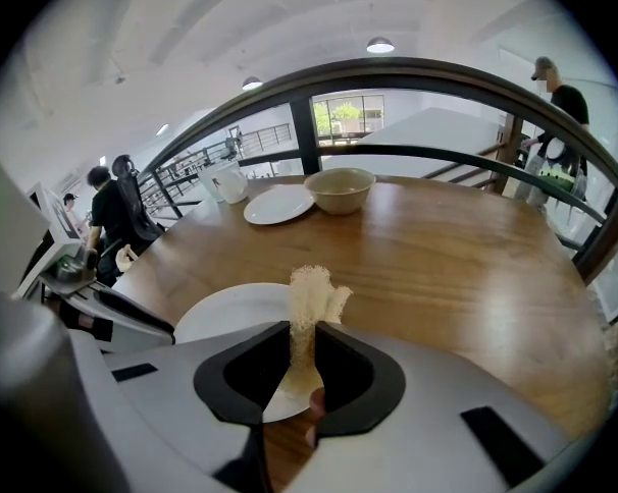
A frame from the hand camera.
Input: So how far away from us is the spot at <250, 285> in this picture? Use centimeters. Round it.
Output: 16
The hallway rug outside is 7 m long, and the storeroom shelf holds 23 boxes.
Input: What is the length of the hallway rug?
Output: 7 m
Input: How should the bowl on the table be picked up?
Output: Gently, by its rim
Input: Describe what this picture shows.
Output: A gripper holds a tan, spongy-looking item over a white plate on a wooden table, with another plate, a bowl and people in the background.
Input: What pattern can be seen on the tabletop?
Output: The brown tabletop has a wood grain pattern.
